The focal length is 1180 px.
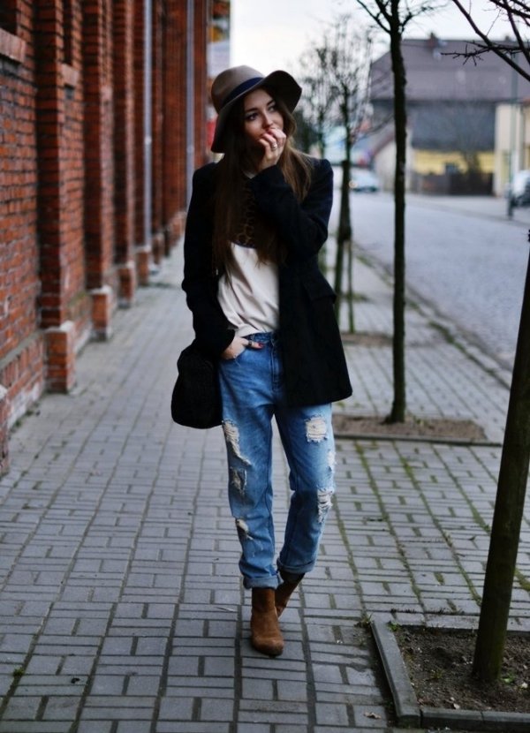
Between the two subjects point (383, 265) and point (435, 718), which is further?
point (383, 265)

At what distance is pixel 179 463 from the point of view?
23.3 feet

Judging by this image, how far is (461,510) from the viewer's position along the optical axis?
6223 mm

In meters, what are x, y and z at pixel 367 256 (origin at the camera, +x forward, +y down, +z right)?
(26.59, -2.48, 2.32)

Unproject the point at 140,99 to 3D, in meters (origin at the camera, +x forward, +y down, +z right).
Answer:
(16.22, -3.68, -1.71)

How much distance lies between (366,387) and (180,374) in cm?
566

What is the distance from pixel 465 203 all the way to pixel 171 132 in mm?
41155

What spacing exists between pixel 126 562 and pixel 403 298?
3500mm

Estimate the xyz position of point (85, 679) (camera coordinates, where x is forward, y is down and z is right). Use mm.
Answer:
(3998, 1062, -610)

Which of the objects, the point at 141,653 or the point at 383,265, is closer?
the point at 141,653

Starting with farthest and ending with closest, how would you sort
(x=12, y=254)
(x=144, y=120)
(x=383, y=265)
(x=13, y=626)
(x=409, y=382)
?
(x=383, y=265), (x=144, y=120), (x=409, y=382), (x=12, y=254), (x=13, y=626)

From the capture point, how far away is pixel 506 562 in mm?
3975

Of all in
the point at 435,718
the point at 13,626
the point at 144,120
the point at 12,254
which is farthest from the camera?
the point at 144,120

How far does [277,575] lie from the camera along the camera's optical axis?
4.39m

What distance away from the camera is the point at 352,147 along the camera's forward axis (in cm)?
1312

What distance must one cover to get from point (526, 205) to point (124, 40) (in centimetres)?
3839

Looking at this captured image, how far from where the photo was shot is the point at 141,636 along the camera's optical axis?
4391 mm

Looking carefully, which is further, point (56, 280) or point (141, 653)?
point (56, 280)

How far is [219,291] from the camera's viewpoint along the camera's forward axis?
4184 mm

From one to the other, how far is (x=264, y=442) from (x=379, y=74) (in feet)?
38.4

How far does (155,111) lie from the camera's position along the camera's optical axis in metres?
18.7

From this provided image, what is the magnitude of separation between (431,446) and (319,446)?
144 inches

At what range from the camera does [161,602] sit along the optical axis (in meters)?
4.74
